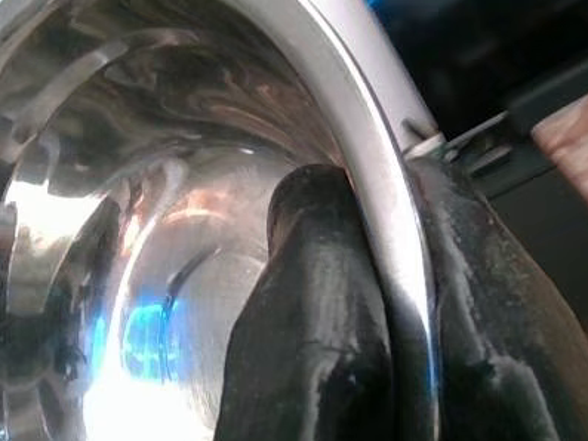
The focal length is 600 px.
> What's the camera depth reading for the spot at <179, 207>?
0.151 meters.
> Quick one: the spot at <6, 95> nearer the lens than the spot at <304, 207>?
No.
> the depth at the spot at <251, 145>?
0.136 meters.
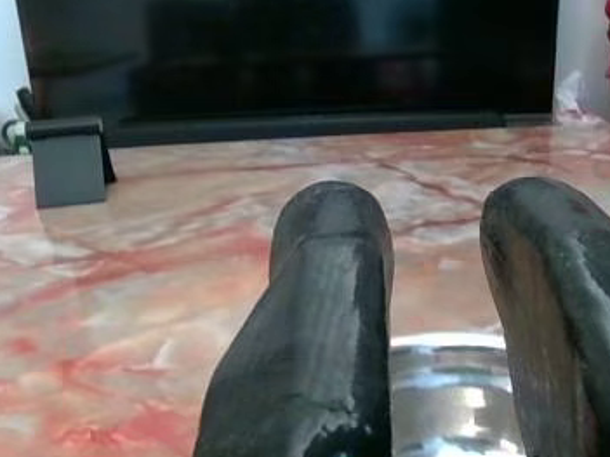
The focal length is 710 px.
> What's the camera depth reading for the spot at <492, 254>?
0.105 meters.
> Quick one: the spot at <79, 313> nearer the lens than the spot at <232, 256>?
Yes.
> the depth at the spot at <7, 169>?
0.865 meters.
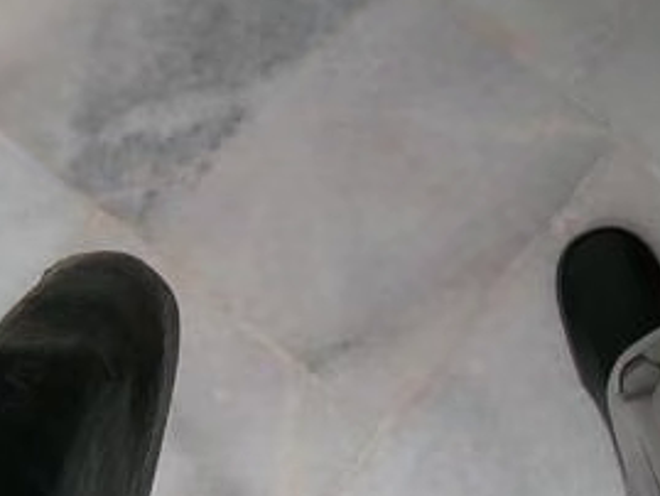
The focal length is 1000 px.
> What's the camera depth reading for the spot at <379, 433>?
0.659 meters.
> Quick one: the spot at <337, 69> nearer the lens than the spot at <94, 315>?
No.
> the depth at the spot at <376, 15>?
0.646 meters.
